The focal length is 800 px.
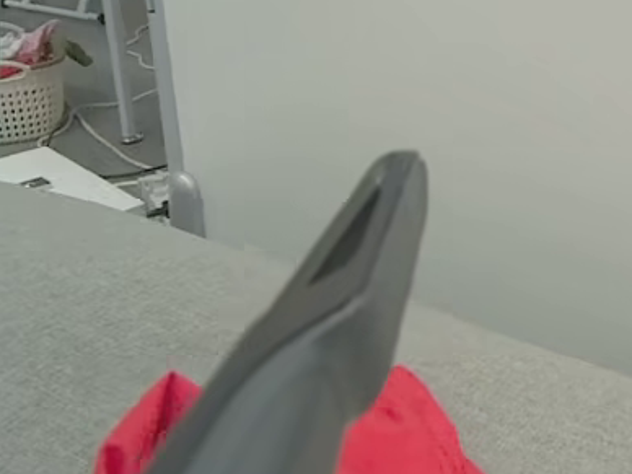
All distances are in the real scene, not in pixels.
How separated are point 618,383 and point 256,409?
1.303ft

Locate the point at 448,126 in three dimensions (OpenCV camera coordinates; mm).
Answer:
(106, -90, 666)

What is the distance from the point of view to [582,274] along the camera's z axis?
24.86 inches

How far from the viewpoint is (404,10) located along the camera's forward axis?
0.648 meters

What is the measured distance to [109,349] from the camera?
46.5 centimetres

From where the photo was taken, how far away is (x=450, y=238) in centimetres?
71.5

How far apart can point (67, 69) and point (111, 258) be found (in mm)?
1557

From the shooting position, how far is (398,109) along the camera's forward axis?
698 mm

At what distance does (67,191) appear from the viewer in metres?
1.109

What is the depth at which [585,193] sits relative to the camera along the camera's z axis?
59.8cm

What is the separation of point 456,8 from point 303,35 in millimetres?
174

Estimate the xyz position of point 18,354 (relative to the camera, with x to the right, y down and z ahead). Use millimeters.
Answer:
(-142, 55, 468)

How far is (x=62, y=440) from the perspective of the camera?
40.6 cm

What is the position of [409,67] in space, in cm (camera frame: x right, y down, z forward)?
(7.4, -14.0, 66.9)

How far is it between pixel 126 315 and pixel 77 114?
139.2 cm

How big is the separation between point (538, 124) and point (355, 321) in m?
0.549

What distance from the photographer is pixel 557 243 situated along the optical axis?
63.6 cm

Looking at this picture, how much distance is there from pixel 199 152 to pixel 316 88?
20.7 centimetres

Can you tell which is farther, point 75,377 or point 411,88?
point 411,88
